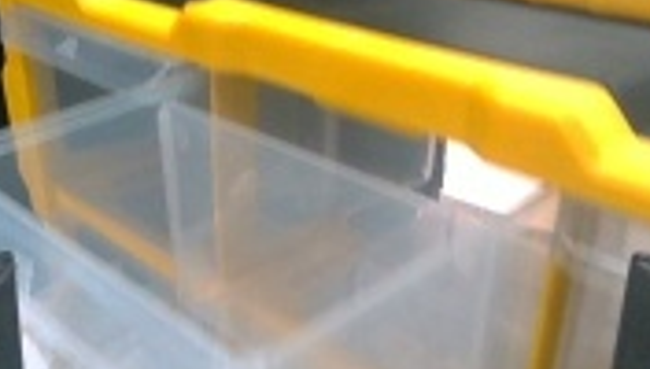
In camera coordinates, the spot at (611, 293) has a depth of 17.2 cm.
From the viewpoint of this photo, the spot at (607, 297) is 17.3 cm away.
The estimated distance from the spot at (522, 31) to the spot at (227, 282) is 11.0 cm.
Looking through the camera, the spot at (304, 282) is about 22.3 cm away.
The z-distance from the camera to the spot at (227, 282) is 24.5 cm.
